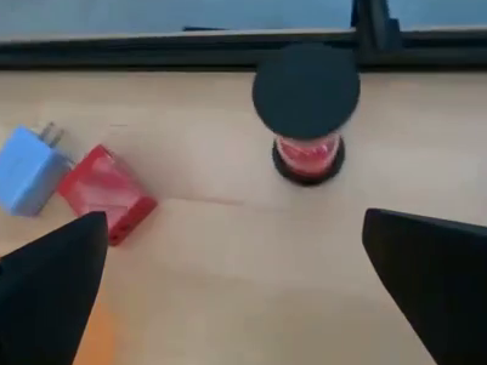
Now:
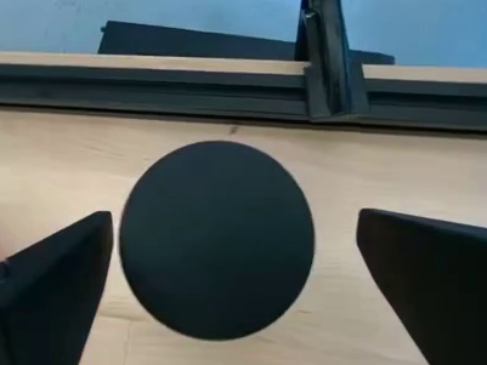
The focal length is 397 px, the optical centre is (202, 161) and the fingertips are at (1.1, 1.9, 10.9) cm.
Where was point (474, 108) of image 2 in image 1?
out of view
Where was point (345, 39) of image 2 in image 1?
[385, 4]
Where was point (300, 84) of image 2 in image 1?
[352, 38]
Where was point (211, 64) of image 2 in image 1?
[280, 31]
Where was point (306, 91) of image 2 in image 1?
[357, 44]
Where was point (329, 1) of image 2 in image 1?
out of view
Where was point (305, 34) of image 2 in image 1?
[356, 7]
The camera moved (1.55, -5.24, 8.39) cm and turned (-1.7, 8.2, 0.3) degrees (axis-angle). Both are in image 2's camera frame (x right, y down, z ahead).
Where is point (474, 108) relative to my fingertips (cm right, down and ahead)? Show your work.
Match in image 1: out of view, so can't triangulate
Depth by eye ≈ 17.2 cm
Right of the camera = (x − centre x) × depth ÷ focal length = (474 − 202) × 17.2 ÷ 397 = 11.8 cm
Down from the camera = (y − centre y) × depth ÷ focal length = (108 − 161) × 17.2 ÷ 397 = -2.3 cm
From the fingertips = (right, down, depth) − fingertips = (11.8, -2.3, 17.2) − (1.1, 1.9, 10.9) = (10.7, -4.2, 6.3) cm
Between the fingers? no
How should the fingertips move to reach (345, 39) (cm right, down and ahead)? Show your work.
Match in image 1: (385, 4)
Lens distortion: small
With the camera's turn undone = (385, 4) rotated by (1.7, -8.2, -0.3) degrees = (321, -2)
Parallax in y = -2 − 39 = -41 px
Pixels from centre = -2 − 161 = -163 px
Depth = (focal length × move down − pixels from centre × move ahead) ÷ parallax = (397 × (-5.24) − (-163) × 8.39) ÷ (-41) = (-2080.28 − (-1367.57)) ÷ (-41) = -712.71 ÷ (-41) = 17.4 cm
Right of the camera = (x − centre x) × depth ÷ focal length = (345 − 202) × 17.4 ÷ 397 = 6.3 cm
Down from the camera = (y − centre y) × depth ÷ focal length = (39 − 161) × 17.4 ÷ 397 = -5.3 cm
From the fingertips = (right, down, depth) − fingertips = (6.3, -5.3, 17.4) − (1.1, 1.9, 10.9) = (5.2, -7.2, 6.5) cm
Between the fingers? no
